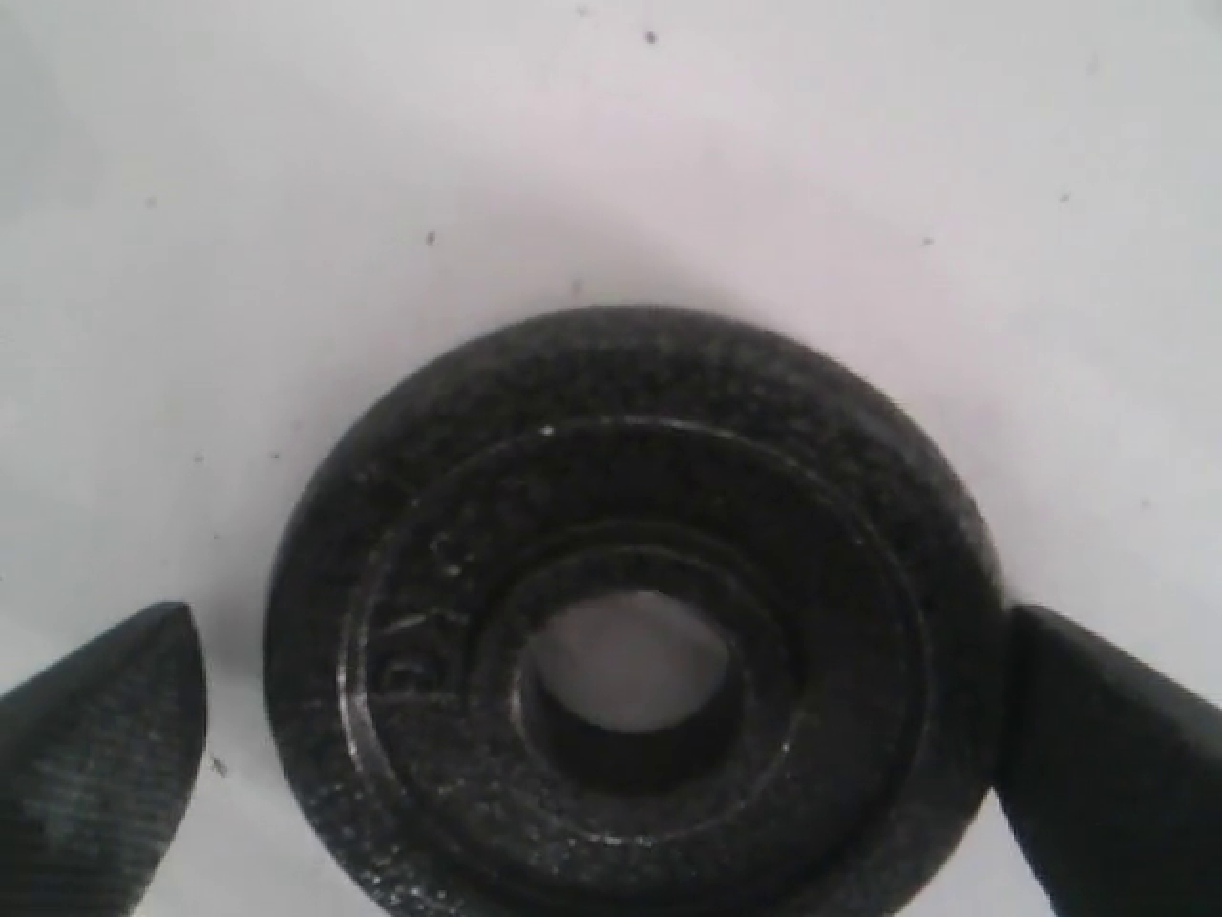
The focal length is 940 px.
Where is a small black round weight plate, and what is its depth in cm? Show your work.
Pixel: (579, 457)
Endpoints: (270, 612), (1003, 612)
Span in the image = 1003 - 270 = 733 px
Actual span: about 8.5 cm
Depth = focal length * actual span / span in the image = 940 * 8.5 / 733 = 10.9 cm
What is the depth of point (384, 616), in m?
0.112
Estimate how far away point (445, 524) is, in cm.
10.9
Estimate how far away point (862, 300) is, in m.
0.112
